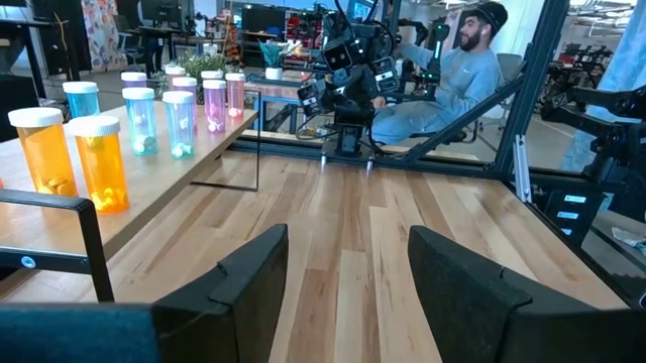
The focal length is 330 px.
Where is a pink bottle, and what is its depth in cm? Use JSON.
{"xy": [214, 86], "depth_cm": 39.3}
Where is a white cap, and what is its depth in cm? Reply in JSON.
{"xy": [88, 126], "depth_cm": 19.5}
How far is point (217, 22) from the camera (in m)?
3.74
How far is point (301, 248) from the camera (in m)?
0.46
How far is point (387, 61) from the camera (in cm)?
58.8
